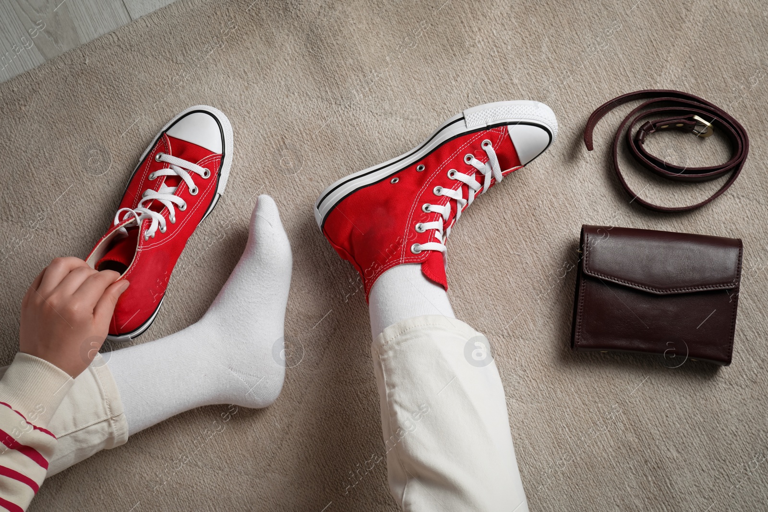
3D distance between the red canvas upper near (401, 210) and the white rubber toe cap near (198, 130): 9 in
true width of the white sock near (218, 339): 4 in
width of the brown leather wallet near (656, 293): 6 in
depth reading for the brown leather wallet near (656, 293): 22 in
